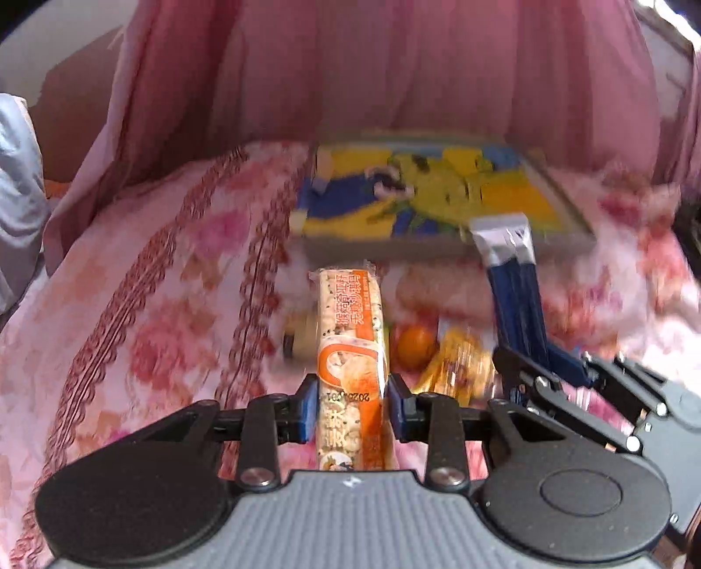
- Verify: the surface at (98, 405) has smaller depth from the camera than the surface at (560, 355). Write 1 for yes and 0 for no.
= 0
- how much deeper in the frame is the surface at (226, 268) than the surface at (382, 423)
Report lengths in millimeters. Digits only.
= 205
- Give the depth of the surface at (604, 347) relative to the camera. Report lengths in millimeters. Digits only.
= 323
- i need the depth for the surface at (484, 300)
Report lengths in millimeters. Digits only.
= 332
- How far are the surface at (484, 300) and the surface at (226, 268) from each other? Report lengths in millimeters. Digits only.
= 283
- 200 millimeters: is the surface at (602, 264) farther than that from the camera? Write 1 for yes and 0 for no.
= 1
